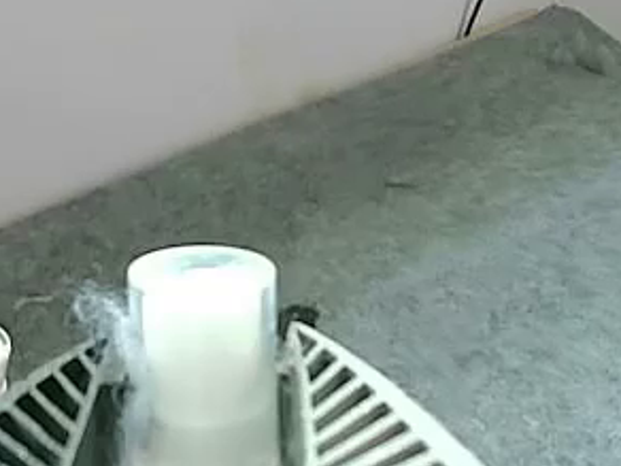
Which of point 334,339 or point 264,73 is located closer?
point 334,339

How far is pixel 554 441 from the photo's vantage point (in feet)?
1.524

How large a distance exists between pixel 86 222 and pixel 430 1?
0.969 ft

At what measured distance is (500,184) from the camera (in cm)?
60.2

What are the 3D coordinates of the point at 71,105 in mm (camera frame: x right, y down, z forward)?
(-131, -71, 517)

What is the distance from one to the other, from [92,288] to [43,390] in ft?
1.280

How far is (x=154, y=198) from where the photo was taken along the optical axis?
22.03 inches

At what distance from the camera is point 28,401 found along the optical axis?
0.118m

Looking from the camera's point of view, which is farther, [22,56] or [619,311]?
[619,311]

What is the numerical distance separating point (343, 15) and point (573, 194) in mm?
179

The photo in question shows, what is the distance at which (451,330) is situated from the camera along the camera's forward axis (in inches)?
20.02

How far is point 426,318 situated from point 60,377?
40.2 centimetres

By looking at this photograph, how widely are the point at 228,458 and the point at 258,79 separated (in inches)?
19.53

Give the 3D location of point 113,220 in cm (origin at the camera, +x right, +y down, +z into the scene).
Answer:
(-11.3, -0.7, 54.4)

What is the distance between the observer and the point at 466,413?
1.542ft

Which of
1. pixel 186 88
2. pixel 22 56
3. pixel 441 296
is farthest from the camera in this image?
pixel 186 88

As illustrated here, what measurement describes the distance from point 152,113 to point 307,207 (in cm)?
10.7

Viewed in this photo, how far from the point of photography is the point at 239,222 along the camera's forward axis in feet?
1.814

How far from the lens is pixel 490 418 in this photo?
0.470 meters

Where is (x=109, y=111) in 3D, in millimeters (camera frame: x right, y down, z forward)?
(-114, -70, 539)

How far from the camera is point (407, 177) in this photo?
0.598 m

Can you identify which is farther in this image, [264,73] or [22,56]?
[264,73]

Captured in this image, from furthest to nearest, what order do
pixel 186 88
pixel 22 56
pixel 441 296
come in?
pixel 186 88
pixel 441 296
pixel 22 56
